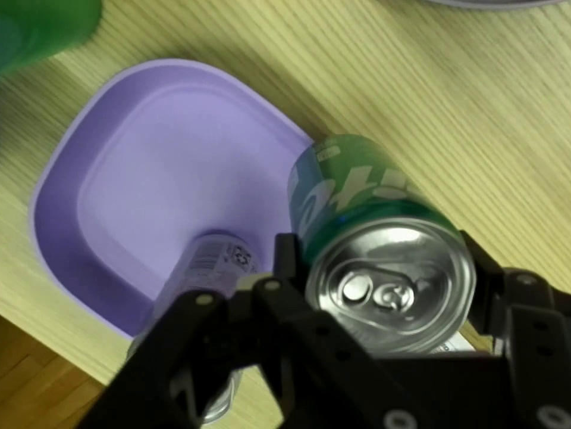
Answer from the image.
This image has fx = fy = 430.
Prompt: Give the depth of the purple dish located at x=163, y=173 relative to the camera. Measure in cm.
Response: 27.7 centimeters

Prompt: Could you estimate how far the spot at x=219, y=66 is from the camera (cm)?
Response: 25.2 centimeters

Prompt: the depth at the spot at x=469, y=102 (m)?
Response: 0.250 meters

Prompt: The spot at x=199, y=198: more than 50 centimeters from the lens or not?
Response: no

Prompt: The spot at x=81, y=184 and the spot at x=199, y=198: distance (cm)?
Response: 7.6 centimeters

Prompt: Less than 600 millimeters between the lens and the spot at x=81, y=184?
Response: yes

